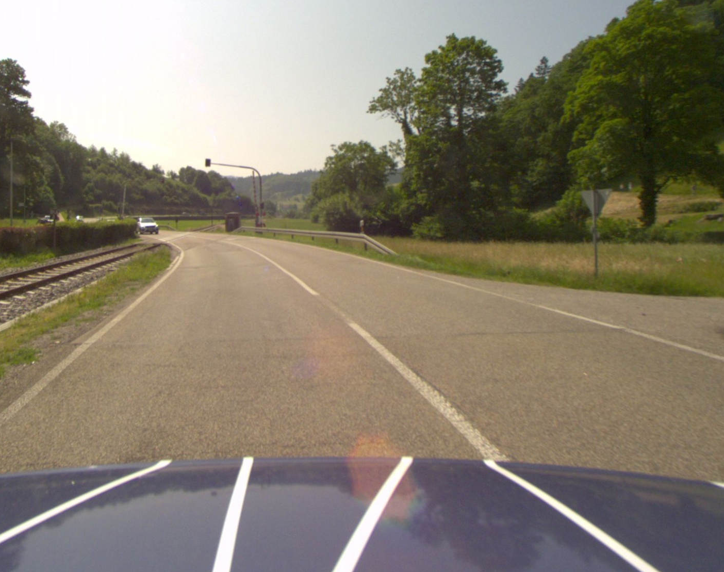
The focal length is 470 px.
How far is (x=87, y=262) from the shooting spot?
17.6 m

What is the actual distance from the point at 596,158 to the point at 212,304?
5007 centimetres

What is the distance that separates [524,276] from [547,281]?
5.14ft

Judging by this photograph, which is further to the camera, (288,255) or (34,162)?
(34,162)

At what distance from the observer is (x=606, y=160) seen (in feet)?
163

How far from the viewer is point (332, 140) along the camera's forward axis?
60615mm

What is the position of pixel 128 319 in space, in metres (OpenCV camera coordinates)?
(-3.93, 0.61, 7.37)

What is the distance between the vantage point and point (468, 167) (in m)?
42.0

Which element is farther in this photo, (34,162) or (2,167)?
(34,162)

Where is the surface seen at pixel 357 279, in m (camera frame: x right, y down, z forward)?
(-0.23, -0.17, 11.71)

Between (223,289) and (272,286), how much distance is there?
126cm

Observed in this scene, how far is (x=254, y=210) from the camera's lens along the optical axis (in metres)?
39.2

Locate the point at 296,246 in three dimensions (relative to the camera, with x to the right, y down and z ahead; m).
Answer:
(-3.14, -1.76, 21.46)

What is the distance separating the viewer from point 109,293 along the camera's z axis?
1007 cm

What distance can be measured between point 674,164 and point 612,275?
37.3m

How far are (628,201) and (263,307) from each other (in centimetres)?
8437

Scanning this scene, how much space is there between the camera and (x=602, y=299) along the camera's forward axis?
10584 mm

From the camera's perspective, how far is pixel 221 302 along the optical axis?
9.18 metres

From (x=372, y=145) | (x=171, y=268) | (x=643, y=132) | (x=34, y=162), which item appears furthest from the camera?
(x=34, y=162)

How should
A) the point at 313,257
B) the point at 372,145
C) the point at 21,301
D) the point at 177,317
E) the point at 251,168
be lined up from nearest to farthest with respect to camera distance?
1. the point at 177,317
2. the point at 21,301
3. the point at 313,257
4. the point at 251,168
5. the point at 372,145

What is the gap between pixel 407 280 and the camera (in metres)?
11.8

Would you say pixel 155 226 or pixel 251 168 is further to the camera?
pixel 155 226

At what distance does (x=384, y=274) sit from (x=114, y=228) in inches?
933
